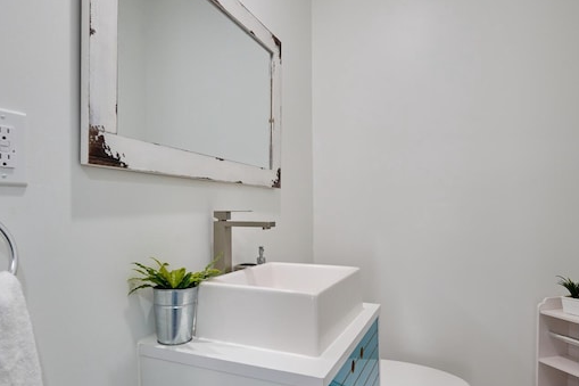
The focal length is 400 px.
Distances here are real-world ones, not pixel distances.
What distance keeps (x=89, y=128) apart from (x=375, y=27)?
1731 millimetres

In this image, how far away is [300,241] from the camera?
2.03 m

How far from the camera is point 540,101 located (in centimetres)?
184

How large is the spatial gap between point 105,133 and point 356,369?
2.81ft

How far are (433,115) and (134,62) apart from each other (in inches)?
59.3

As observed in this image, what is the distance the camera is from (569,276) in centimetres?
180

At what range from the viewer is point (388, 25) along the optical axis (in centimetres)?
208

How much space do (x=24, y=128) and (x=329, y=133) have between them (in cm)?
168

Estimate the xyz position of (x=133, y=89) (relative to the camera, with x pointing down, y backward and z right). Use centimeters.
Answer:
(-25, -94, -38)

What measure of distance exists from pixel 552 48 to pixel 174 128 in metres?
1.71

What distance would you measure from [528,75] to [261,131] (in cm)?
124

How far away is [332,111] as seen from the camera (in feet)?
7.17

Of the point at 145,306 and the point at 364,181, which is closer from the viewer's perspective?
the point at 145,306

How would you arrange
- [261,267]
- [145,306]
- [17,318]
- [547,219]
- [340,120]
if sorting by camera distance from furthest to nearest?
[340,120]
[547,219]
[261,267]
[145,306]
[17,318]

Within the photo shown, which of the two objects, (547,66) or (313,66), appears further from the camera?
(313,66)

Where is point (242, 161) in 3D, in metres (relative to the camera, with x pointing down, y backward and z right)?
(-0.12, -1.44, -0.17)

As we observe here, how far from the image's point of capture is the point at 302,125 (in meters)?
2.07

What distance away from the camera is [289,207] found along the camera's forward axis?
190 centimetres

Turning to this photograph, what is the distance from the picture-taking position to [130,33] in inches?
36.8

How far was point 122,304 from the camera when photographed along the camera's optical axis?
0.88 m

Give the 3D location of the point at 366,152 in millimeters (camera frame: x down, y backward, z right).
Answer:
(-214, -2111, 401)

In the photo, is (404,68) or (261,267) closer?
(261,267)

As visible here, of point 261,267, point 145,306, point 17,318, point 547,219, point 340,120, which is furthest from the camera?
point 340,120
